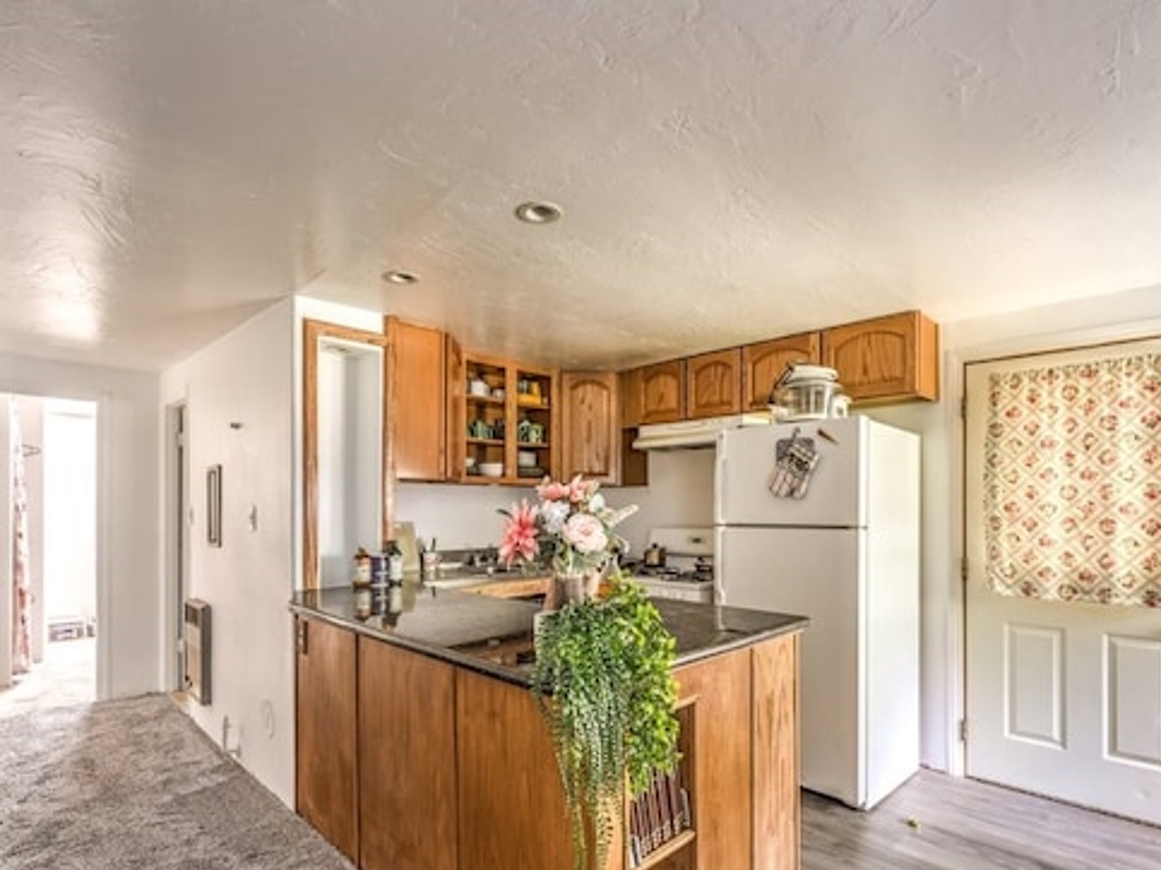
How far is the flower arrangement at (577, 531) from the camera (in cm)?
164.7
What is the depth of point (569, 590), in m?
1.648
